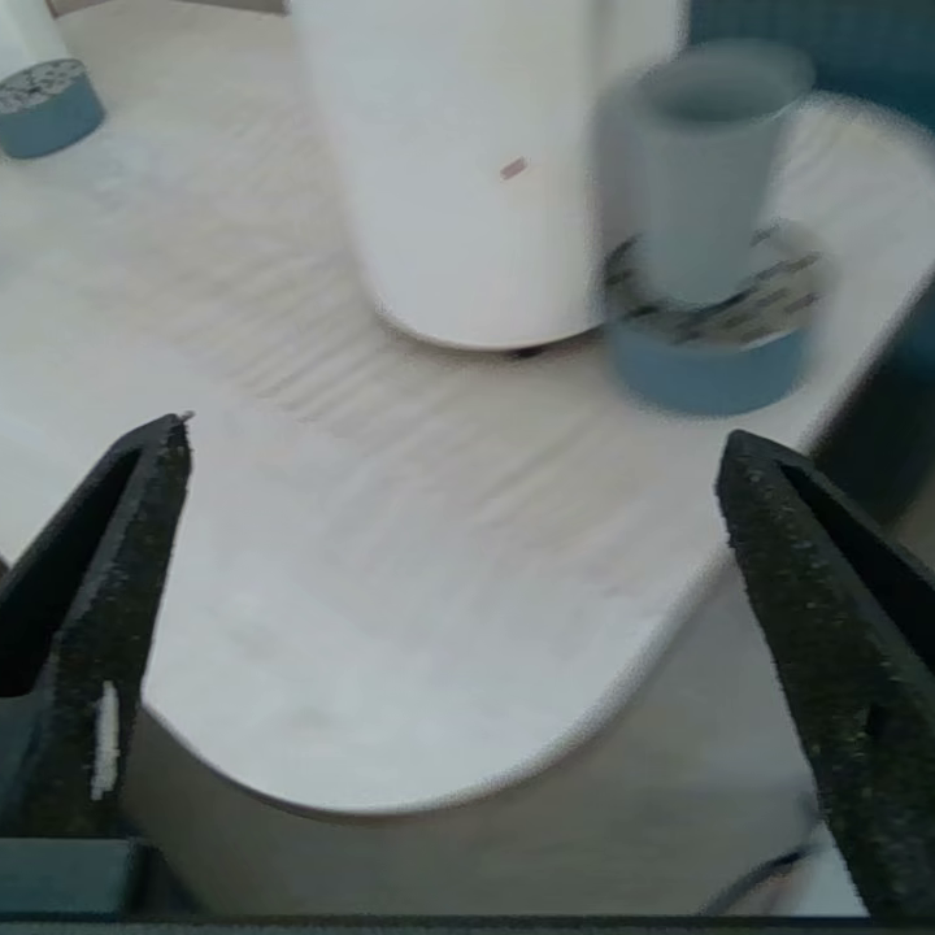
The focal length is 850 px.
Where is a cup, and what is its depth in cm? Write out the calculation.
Location: (713, 101)
Opposite edges: (633, 144), (767, 188)
Apparent size = sqrt((767 - 633)^2 + (188 - 144)^2) = 141 px
Real size ≈ 6.9 cm
Distance from the camera = focal length * real size / apparent size = 850 * 6.9 / 141 = 41.6 cm
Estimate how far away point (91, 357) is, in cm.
64.2
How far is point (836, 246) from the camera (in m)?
0.549
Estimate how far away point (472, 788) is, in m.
0.364
